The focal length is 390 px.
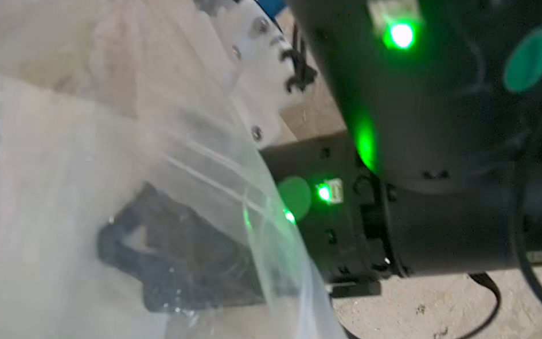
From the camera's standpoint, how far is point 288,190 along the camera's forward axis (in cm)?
13.6

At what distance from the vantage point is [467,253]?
106mm

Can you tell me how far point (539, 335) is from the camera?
0.841 feet

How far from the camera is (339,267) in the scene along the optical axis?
128mm

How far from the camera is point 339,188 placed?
4.88 inches

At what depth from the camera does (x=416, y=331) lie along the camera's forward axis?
0.813ft
